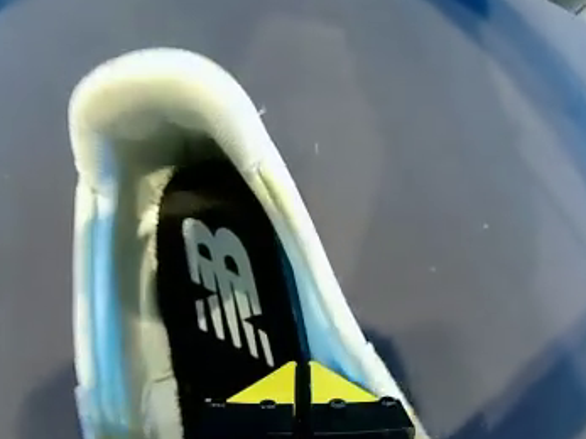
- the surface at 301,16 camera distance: 22.3 centimeters
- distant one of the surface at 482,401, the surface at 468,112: The surface at 468,112
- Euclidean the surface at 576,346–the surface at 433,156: 18.9 centimeters
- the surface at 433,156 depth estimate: 21.0 centimeters
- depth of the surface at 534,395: 18.4 centimeters
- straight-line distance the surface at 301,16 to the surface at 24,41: 21.6 centimeters
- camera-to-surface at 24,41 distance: 19.1 centimeters
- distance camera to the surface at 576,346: 19.7 centimeters
